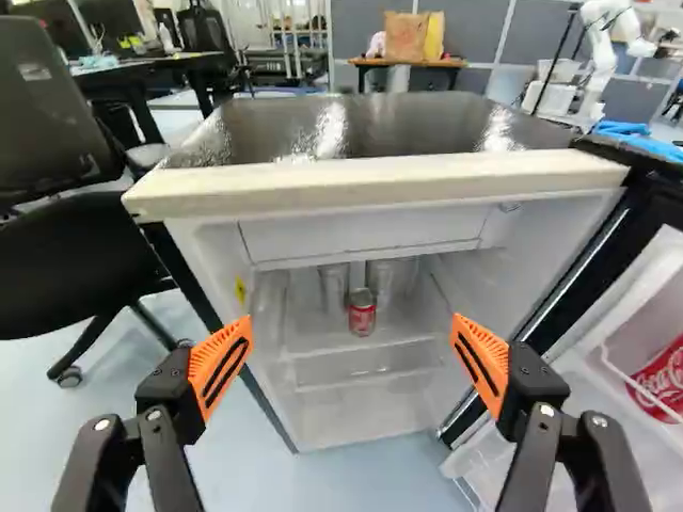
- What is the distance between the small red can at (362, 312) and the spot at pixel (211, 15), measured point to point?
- 275.8 cm
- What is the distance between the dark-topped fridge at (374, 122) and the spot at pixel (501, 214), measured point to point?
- 21.2 cm
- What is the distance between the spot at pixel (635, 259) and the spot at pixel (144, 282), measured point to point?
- 92.2 cm
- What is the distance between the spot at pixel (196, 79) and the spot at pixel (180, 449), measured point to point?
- 239.2 cm
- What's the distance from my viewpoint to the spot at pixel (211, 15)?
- 194.0 cm
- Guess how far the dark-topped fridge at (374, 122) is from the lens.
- 31.0 cm
